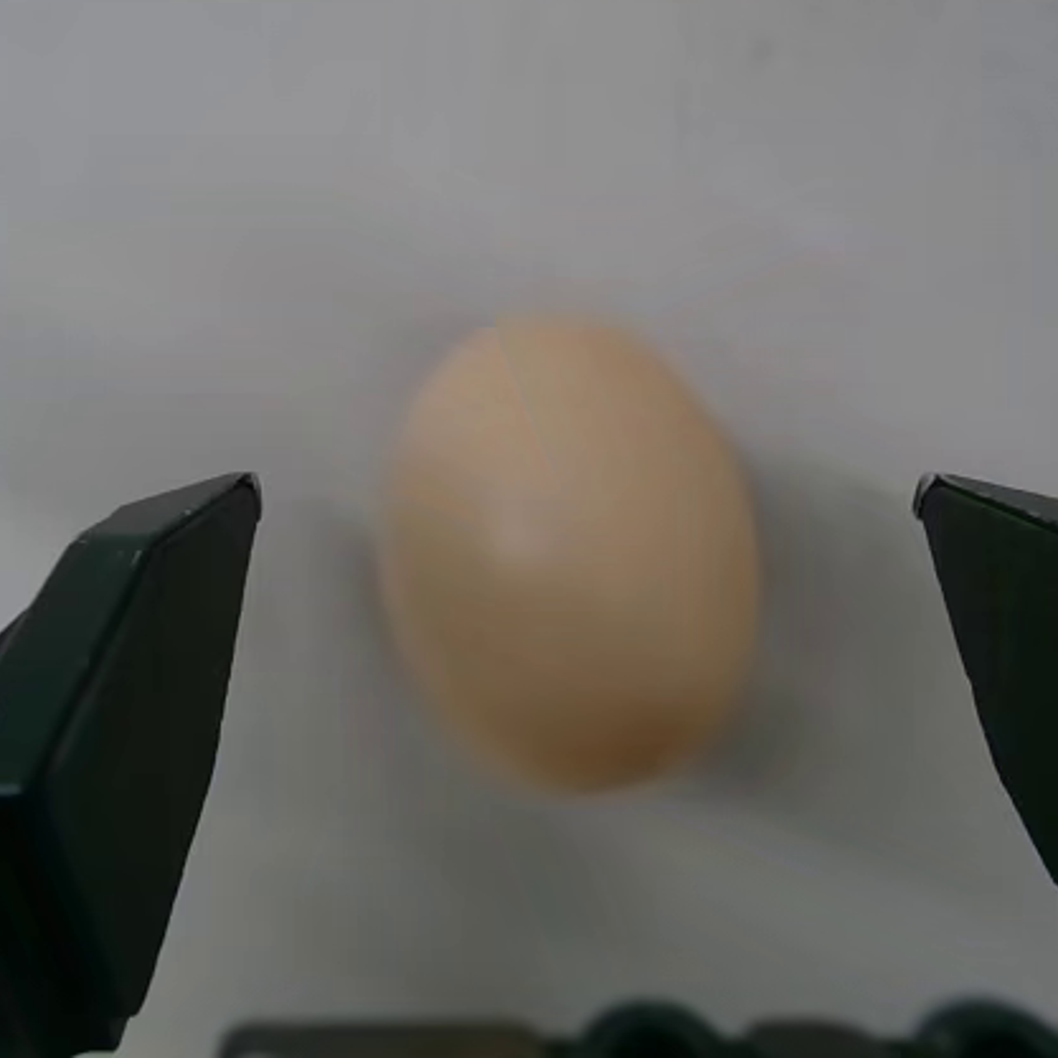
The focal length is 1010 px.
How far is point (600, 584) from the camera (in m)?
0.090
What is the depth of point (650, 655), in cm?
9.0
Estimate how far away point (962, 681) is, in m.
0.101
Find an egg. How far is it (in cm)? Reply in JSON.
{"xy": [572, 549], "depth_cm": 9.1}
